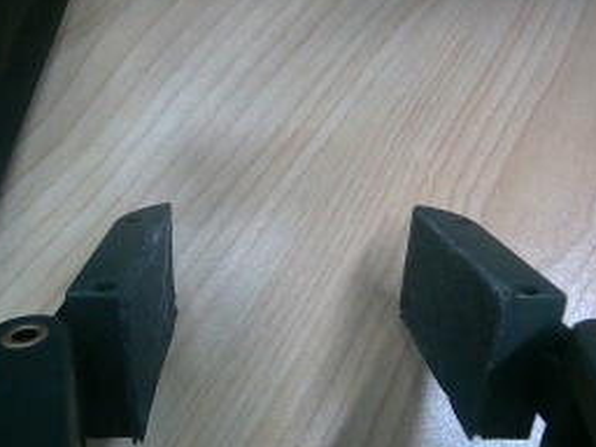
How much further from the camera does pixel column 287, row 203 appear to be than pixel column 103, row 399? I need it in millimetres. 53 mm
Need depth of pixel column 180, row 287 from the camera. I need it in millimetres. 108 mm
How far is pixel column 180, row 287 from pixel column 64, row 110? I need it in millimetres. 63 mm
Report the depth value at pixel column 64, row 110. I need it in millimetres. 131 mm
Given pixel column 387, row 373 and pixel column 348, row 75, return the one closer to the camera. pixel column 387, row 373
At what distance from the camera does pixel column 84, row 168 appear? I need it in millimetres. 122 mm
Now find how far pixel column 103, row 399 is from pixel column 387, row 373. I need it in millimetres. 57 mm
